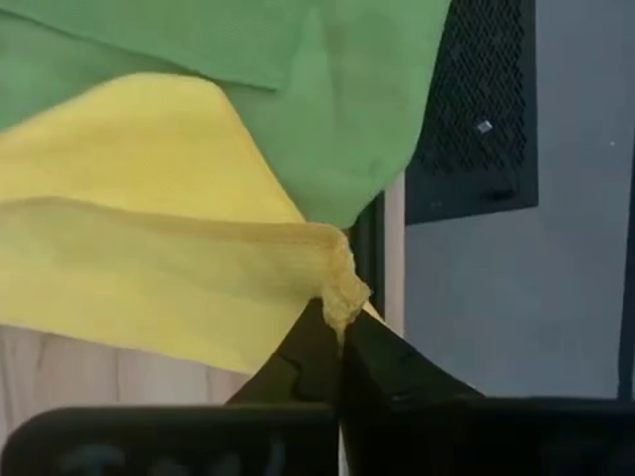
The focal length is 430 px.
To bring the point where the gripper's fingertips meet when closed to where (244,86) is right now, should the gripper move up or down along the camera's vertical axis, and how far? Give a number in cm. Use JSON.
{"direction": "up", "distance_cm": 11.8}

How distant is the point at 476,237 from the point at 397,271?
3.554ft

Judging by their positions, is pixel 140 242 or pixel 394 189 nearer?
pixel 140 242

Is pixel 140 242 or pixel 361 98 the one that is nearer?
pixel 140 242

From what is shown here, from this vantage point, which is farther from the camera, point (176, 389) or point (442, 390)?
point (176, 389)

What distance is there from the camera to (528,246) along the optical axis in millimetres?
1400

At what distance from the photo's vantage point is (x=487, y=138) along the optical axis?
2.158 feet

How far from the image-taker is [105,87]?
24.9 cm

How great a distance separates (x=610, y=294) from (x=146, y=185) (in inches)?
66.46

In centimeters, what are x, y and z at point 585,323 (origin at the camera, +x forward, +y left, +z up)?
(150.9, -89.6, -28.7)

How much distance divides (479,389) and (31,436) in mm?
1544

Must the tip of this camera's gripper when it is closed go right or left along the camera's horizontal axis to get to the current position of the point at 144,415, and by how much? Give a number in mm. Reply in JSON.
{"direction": "left", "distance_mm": 16}

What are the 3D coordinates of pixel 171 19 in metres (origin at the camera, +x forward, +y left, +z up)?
(0.256, 0.089, 0.133)

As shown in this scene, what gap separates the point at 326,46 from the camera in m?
0.286

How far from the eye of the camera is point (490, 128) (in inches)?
25.90

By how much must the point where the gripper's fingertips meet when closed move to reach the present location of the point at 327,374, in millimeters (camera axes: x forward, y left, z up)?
(-40, 1, -3)

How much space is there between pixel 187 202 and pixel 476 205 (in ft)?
1.661

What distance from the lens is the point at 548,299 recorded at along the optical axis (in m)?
1.451

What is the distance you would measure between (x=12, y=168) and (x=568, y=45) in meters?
1.549

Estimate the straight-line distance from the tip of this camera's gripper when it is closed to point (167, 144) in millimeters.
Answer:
199

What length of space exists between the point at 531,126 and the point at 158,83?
23.66 inches

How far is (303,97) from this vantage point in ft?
0.948

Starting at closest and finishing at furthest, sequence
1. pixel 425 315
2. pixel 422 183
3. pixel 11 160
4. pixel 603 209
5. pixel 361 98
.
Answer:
pixel 11 160 → pixel 361 98 → pixel 422 183 → pixel 425 315 → pixel 603 209

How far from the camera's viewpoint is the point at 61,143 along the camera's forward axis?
246mm

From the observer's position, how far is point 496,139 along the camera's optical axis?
66.3 centimetres

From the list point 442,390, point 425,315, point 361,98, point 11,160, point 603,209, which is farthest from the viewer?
point 603,209

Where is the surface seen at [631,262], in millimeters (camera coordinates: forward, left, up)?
(1539, -1065, -83)
